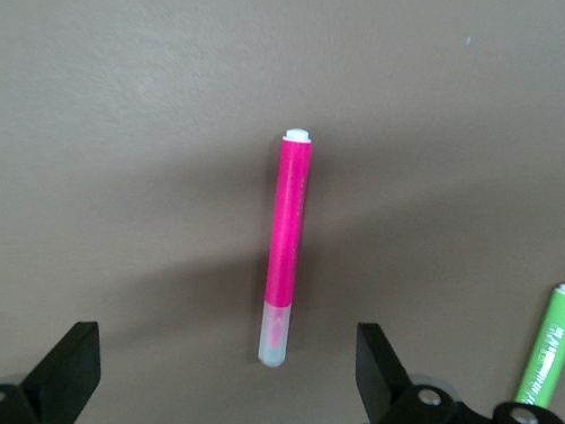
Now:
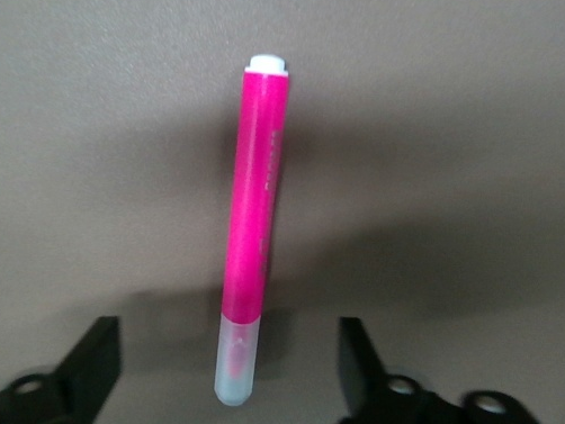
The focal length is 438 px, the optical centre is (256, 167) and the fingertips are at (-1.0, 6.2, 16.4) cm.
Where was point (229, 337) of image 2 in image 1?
[270, 317]
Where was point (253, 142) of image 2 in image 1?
[289, 186]
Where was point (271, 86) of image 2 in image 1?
[301, 149]
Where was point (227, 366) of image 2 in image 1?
[269, 338]
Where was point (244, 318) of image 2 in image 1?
[281, 304]
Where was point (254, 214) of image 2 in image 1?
[289, 235]
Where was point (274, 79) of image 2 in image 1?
[302, 145]
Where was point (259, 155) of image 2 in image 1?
[292, 197]
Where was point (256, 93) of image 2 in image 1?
[290, 154]
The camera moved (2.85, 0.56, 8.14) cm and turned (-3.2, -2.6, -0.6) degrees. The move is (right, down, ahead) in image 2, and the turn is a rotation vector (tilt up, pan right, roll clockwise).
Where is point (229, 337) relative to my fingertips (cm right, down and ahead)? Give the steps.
Same point in image 1: (270, 317)
Lens distortion: small
Corrected for the turn = (270, 317) rotated by (3.2, 2.6, 0.6) degrees = (288, 291)
Parallax in x = 288 - 229 = 59 px
Pixels from centre = 288 - 256 = 32 px
Depth = (focal length * move right - pixels from centre * move ahead) / parallax = (438 * 2.85 - 32 * 8.14) / 59 = (1248.3 - 260.48) / 59 = 987.82 / 59 = 16.7 cm
Right of the camera = (x - centre x) * depth / focal length = (229 - 256) * 16.7 / 438 = -1.0 cm
Down from the camera = (y - centre y) * depth / focal length = (337 - 167) * 16.7 / 438 = 6.5 cm
Offset = (right, down, depth) - fingertips = (-1.0, 6.5, 16.7) - (-1.0, 6.2, 16.4) = (0.0, 0.3, 0.3) cm
Would closing now pinch that exact spot? yes
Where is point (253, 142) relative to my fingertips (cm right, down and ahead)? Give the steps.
Same point in image 1: (289, 186)
Lens distortion: small
Corrected for the turn = (289, 186) rotated by (3.2, 2.6, 0.6) degrees = (309, 162)
Parallax in x = 309 - 253 = 56 px
Pixels from centre = 309 - 256 = 53 px
Depth = (focal length * move right - pixels from centre * move ahead) / parallax = (438 * 2.85 - 53 * 8.14) / 56 = (1248.3 - 431.42) / 56 = 816.88 / 56 = 14.6 cm
Right of the camera = (x - centre x) * depth / focal length = (253 - 256) * 14.6 / 438 = -0.1 cm
Down from the camera = (y - centre y) * depth / focal length = (142 - 167) * 14.6 / 438 = -0.8 cm
Offset = (right, down, depth) - fingertips = (-0.1, -0.8, 14.6) - (-1.0, 6.2, 16.4) = (0.9, -7.0, -1.8) cm
Would closing now pinch that exact spot? no
